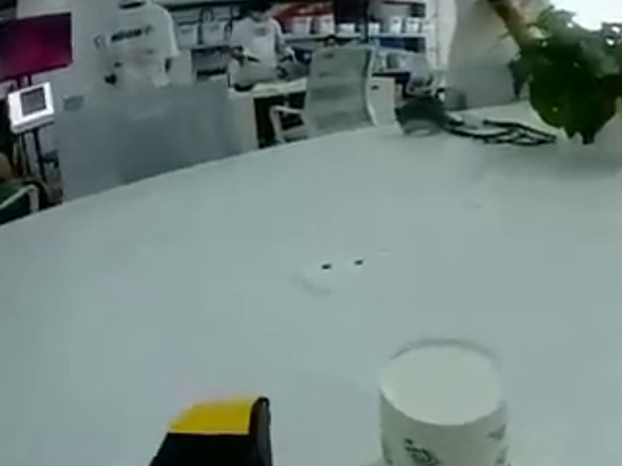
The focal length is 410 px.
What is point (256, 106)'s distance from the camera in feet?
9.261

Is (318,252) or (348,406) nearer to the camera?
(348,406)

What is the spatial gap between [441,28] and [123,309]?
6407 millimetres

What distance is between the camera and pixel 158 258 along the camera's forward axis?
0.498 m

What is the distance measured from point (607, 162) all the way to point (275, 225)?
2.029ft

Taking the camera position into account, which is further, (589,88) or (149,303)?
(589,88)

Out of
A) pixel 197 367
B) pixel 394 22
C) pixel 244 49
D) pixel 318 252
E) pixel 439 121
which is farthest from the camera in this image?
pixel 394 22

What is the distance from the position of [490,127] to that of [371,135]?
0.308m

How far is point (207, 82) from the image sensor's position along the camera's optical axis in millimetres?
925

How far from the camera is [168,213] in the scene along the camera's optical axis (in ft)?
2.128

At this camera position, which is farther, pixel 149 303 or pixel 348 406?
pixel 149 303

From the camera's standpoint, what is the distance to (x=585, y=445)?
0.176 meters

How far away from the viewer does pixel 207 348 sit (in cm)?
32.9

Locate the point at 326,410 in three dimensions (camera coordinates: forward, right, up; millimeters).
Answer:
(253, 4, -114)

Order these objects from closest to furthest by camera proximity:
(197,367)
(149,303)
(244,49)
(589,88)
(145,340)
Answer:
(197,367)
(145,340)
(149,303)
(589,88)
(244,49)

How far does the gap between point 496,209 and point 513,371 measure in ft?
0.999

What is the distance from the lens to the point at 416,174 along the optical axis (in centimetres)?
67.8

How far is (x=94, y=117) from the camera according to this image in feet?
2.666

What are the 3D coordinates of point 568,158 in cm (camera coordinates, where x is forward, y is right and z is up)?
(67.6, 49.0, 14.3)

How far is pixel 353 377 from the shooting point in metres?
0.277

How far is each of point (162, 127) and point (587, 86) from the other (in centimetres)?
87.0

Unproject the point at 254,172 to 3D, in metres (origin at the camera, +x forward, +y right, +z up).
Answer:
(0.800, -0.113, 0.114)

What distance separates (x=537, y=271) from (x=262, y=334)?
260 millimetres
